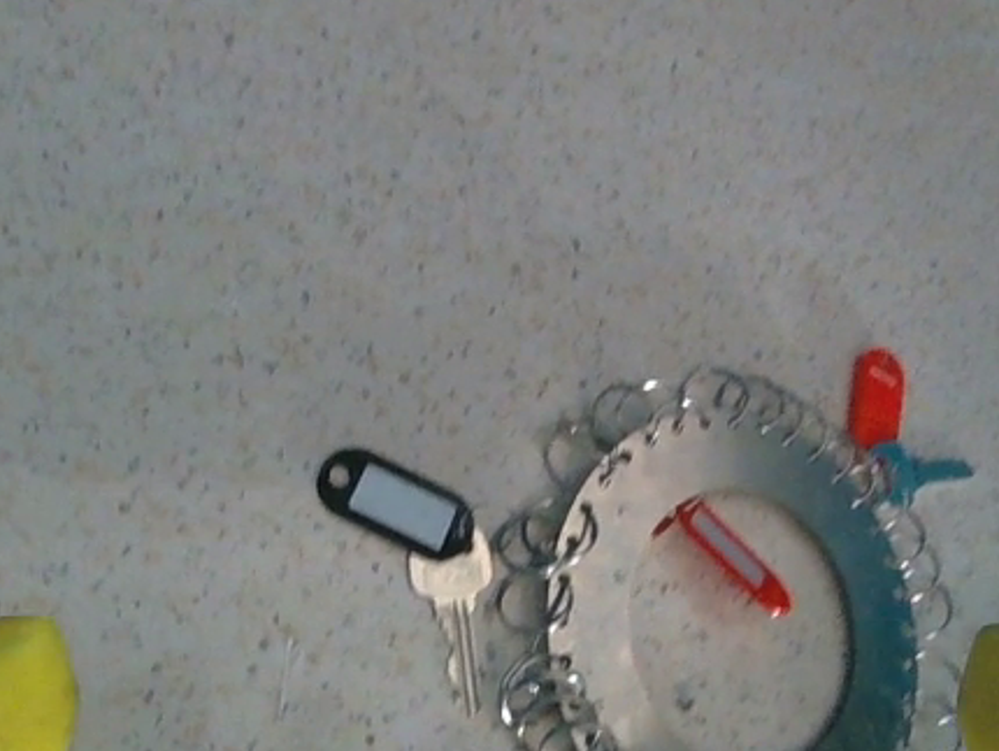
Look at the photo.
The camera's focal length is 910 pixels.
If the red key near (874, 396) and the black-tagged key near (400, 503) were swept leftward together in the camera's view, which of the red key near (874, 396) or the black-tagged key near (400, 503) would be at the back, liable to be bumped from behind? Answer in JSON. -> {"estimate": "the red key"}
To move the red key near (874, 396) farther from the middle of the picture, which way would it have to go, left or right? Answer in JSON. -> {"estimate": "right"}
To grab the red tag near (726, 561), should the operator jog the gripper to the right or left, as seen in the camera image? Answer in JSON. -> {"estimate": "right"}
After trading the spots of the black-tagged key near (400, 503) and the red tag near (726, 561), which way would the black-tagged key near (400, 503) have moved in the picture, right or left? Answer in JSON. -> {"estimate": "right"}
